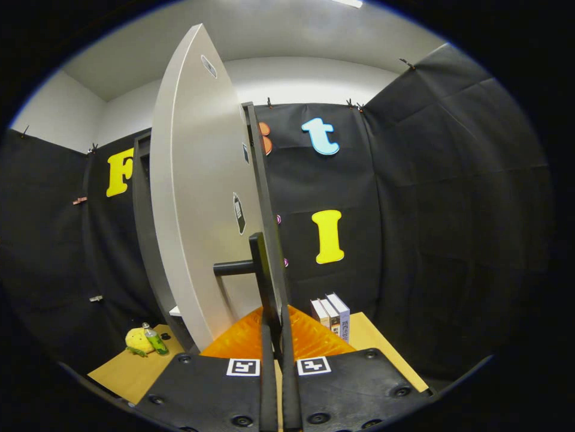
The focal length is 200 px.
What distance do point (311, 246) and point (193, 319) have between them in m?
0.806

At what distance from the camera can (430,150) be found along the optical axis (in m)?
0.590

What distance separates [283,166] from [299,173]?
0.081 m

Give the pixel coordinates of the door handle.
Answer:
[263,270]

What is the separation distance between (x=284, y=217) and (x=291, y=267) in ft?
0.854

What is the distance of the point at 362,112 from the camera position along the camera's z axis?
921mm

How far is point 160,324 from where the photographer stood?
2.449 feet

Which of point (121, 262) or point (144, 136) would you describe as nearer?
point (144, 136)

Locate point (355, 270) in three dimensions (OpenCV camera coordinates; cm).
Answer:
(33.7, 30.3, 88.9)

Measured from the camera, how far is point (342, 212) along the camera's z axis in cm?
89.5

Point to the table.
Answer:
(366,336)

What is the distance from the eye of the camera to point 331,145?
2.966 feet

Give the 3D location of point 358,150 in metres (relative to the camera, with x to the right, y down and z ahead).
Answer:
(0.372, -0.391, 0.924)

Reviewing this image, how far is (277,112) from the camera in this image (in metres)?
0.892

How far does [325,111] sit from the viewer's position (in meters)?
0.924

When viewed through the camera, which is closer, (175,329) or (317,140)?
(175,329)

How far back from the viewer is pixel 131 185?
794 mm

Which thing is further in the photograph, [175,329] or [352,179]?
[352,179]

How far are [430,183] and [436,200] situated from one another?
0.081 m

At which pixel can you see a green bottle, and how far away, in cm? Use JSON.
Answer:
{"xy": [155, 339], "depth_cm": 46.8}
